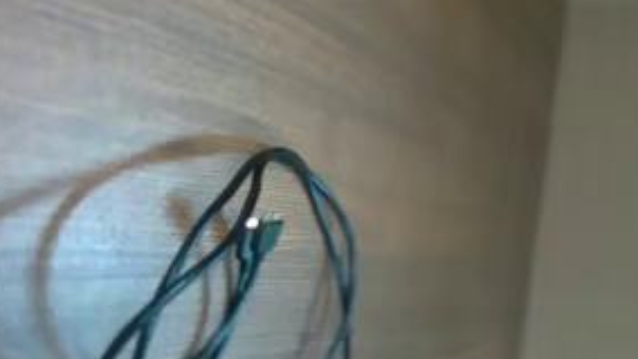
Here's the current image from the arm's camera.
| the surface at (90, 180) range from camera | 35.9 cm |
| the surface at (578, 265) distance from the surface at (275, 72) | 64.3 cm |
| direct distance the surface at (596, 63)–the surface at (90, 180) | 79.4 cm |
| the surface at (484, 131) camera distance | 78.4 cm |
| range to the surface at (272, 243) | 48.3 cm |
